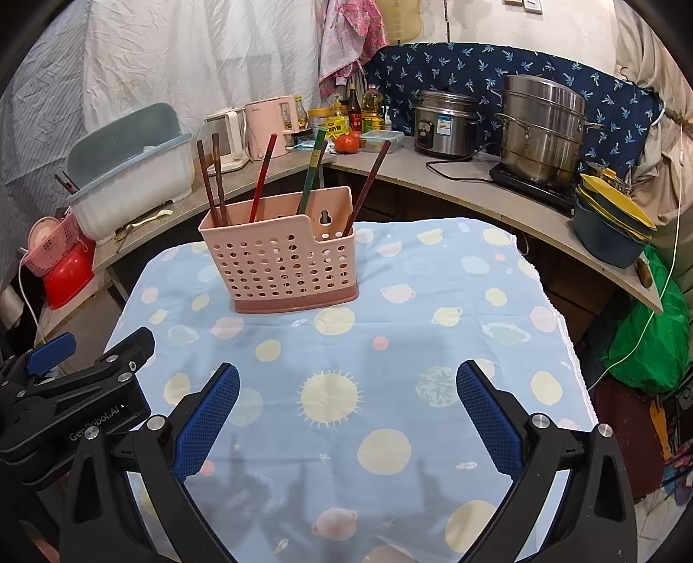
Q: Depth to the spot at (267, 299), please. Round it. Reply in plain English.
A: The depth is 37 centimeters.
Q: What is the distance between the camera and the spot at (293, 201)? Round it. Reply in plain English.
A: 33 centimeters.
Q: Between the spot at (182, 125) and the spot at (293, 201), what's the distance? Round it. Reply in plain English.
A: My estimate is 82 centimeters.
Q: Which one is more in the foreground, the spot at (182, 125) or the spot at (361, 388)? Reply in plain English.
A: The spot at (361, 388).
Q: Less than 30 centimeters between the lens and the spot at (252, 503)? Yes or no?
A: yes
